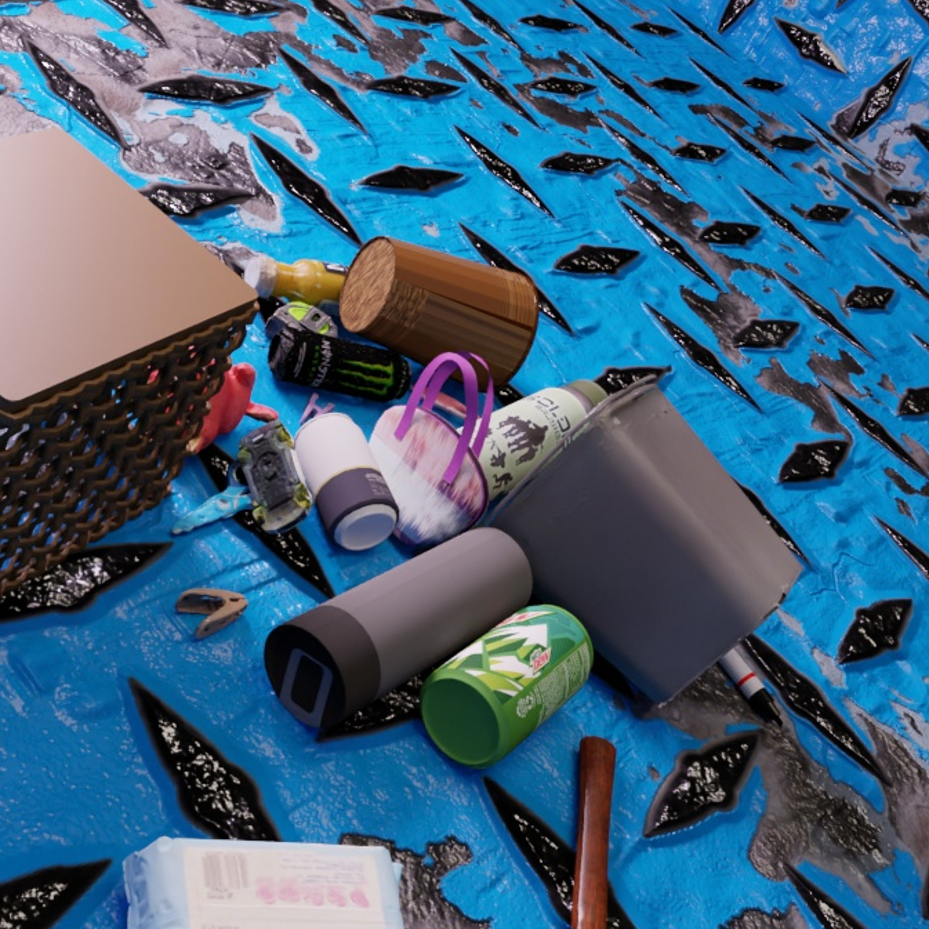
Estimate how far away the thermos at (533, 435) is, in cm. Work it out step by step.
Edge pixels: (486, 496), (605, 391)
Actual size across the line of sight ≈ 15.6 cm
Size in pixels = √((605 - 486)² + (496 - 391)²) = 159 px
Focal length ≈ 1270 px
Depth = focal length × actual size / size in pixels = 1270 × 15.6 / 159 = 124.6 cm
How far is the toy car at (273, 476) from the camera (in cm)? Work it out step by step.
Edge pixels: (257, 428), (287, 527)
Actual size across the line of sight ≈ 8.8 cm
Size in pixels = √((287 - 257)² + (527 - 428)²) = 103 px
Depth = focal length × actual size / size in pixels = 1270 × 8.8 / 103 = 108.5 cm
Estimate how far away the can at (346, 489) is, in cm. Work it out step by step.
Edge pixels: (313, 415), (375, 546)
Actual size across the line of sight ≈ 12.7 cm
Size in pixels = √((375 - 313)² + (546 - 415)²) = 145 px
Depth = focal length × actual size / size in pixels = 1270 × 12.7 / 145 = 111.2 cm
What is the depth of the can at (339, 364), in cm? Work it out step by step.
Edge pixels: (268, 350), (411, 383)
Actual size across the line of sight ≈ 14.2 cm
Size in pixels = √((411 - 268)² + (383 - 350)²) = 147 px
Depth = focal length × actual size / size in pixels = 1270 × 14.2 / 147 = 122.7 cm
